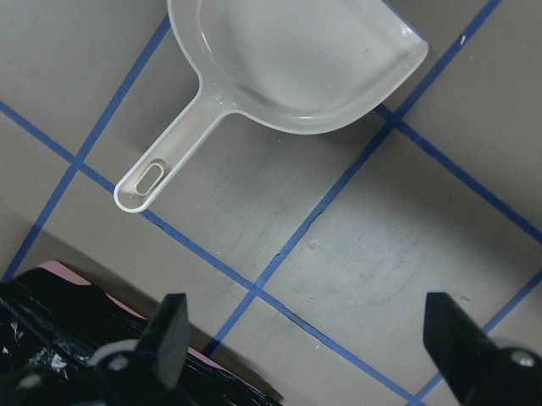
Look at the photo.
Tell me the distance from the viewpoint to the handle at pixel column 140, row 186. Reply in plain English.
Approximately 329 mm.
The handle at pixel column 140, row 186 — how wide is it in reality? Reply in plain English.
28 mm
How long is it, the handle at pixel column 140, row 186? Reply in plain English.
Roughly 126 mm.
